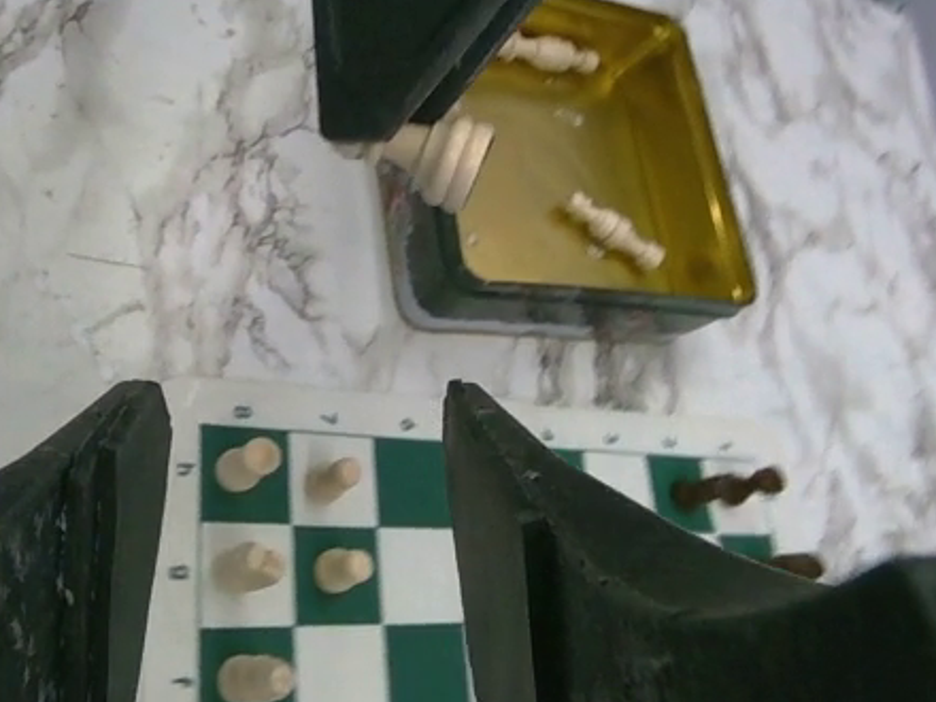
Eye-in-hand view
Query: if the hand moves 20cm straight ahead, does it still fall short of the gold tray @ (566, 194)
Result: Yes
Query: If the end effector travels 6cm straight along where it's pointed, does it stop short of the board @ (411, 471)?
Result: Yes
Query: Figure out whether the gold tray @ (566, 194) lies left or right of the hand. Answer in a sentence.
Result: The lateral correction needed for the gold tray @ (566, 194) is to the right.
Query: Work out how far left or right the board @ (411, 471) is from the claw. (in centimetres) Answer in a sentence.
Result: The off-center distance of the board @ (411, 471) from the gripper centerline is 3.8cm to the right.
